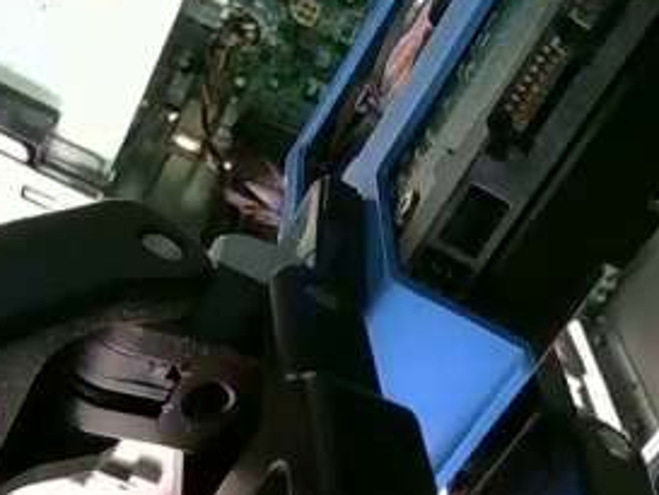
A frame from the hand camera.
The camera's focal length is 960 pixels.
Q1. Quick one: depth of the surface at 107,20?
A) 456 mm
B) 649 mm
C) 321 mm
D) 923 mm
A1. C

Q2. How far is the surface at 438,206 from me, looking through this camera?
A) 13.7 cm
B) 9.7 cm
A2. A

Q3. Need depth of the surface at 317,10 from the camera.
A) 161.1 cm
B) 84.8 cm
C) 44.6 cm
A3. C

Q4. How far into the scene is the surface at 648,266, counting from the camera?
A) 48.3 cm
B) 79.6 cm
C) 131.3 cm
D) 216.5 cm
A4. A

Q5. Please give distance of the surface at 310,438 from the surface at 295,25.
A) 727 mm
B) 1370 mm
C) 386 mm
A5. C

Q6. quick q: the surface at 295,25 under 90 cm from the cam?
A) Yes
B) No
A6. A

